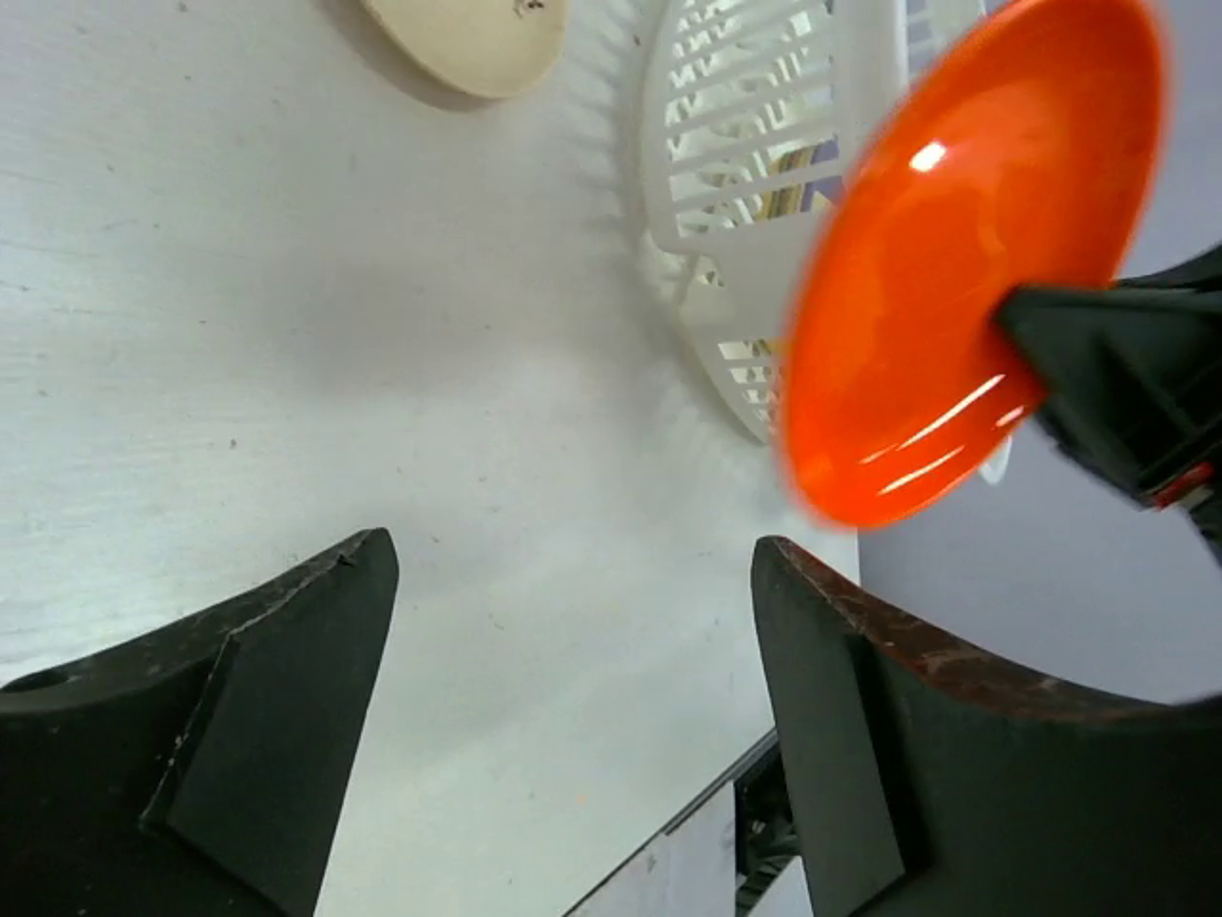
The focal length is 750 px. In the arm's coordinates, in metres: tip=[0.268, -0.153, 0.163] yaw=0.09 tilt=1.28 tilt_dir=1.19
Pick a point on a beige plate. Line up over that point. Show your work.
Beige plate: at (489, 48)
Spot straight below the gripper: (189, 554)
Error right in the picture ≈ 0.107 m
Error up in the picture ≈ 0.229 m
Picture right, in the arm's axes = (cos(yaw), sin(yaw)) = (cos(0.09), sin(0.09)) = (0.996, 0.090)
Picture up, in the arm's axes = (-sin(yaw), cos(yaw)) = (-0.090, 0.996)
Move = error right × picture right + error up × picture up = 0.107 × (0.996, 0.090) + 0.229 × (-0.090, 0.996) = (0.086, 0.238) m
Target = tip + move = (0.268, -0.153) + (0.086, 0.238) = (0.354, 0.085) m
Length of the move = √(0.086² + 0.238²) = 0.253 m
Already lined up (within 0.02 m)? 0.253 ≥ 0.02, so no
